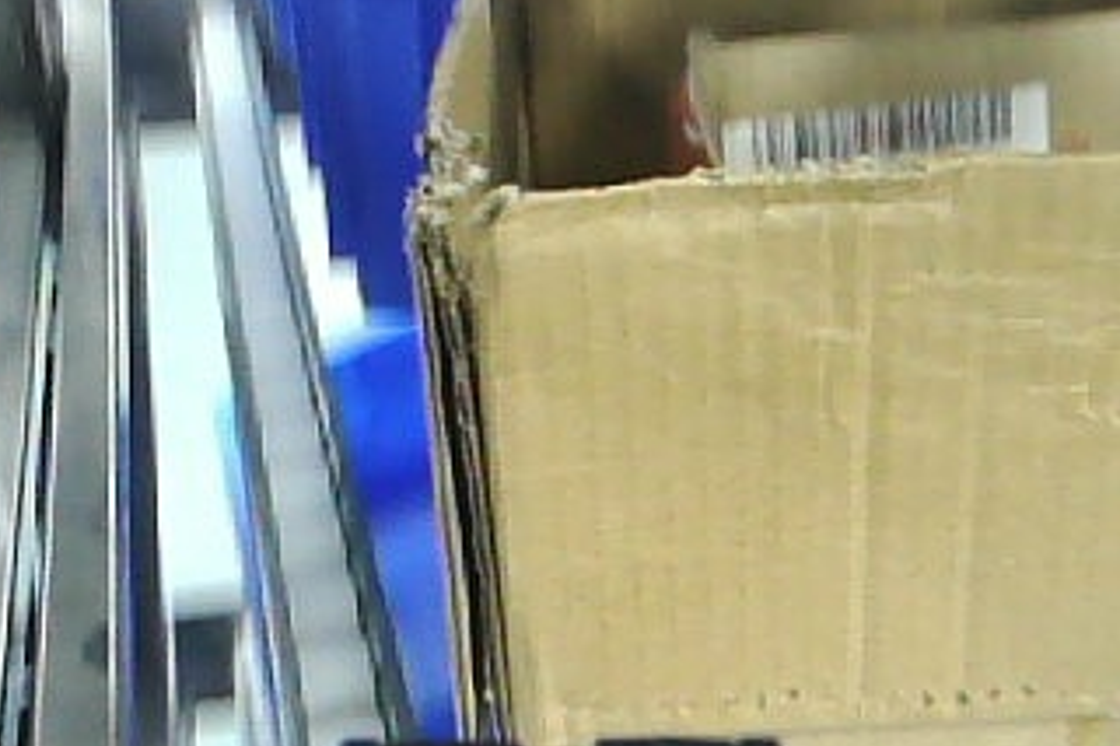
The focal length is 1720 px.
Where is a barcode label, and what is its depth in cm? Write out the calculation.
Pixel: (992, 120)
Opposite edges: (721, 141), (1049, 116)
Apparent size = √((1049 - 721)² + (141 - 116)²) = 329 px
Real size ≈ 10.0 cm
Depth = focal length × real size / apparent size = 1720 × 10.0 / 329 = 52.3 cm
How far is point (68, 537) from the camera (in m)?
0.49
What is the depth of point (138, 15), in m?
0.94
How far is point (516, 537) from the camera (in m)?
0.36
